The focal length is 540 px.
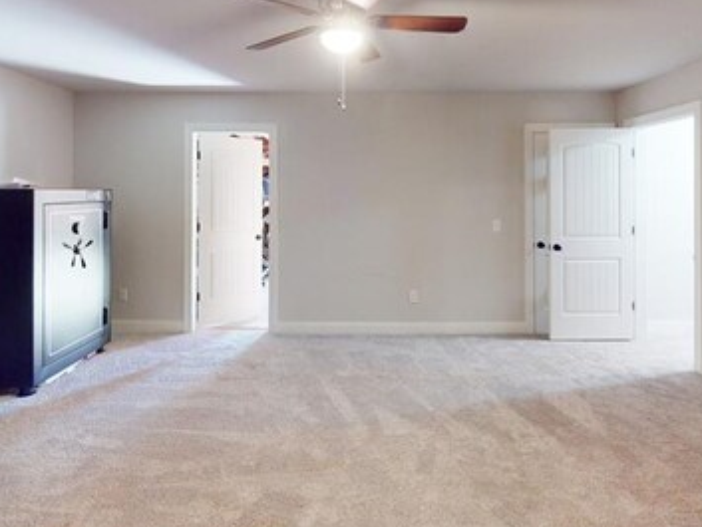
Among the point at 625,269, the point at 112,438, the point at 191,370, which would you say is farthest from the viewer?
the point at 625,269

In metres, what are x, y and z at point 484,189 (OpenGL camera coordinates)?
(1.31, 0.73, -5.31)

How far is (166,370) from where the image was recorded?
13.7ft

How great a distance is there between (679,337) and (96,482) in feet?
16.6

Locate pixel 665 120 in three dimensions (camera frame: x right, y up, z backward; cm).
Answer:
(261, 120, -447)

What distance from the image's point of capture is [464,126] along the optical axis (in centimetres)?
526

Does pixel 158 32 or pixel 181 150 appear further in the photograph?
pixel 181 150

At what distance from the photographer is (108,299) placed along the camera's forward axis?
471cm

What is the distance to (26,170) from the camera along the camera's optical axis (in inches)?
180

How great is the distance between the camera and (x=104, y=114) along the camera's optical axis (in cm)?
525

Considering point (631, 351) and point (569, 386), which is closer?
point (569, 386)

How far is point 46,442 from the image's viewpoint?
2928 mm

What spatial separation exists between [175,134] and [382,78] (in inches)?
83.4

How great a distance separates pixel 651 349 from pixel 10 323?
5.04 m

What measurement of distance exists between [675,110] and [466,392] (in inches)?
111

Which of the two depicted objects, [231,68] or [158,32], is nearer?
[158,32]

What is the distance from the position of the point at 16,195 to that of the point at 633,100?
201 inches

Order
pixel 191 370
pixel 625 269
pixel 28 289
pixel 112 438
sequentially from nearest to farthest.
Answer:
pixel 112 438
pixel 28 289
pixel 191 370
pixel 625 269

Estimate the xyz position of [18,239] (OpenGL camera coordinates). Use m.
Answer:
(-2.16, 0.16, -3.52)

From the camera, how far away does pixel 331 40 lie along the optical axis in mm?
2712

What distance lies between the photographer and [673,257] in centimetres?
576

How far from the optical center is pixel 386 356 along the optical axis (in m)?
4.58

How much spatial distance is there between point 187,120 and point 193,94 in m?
0.26
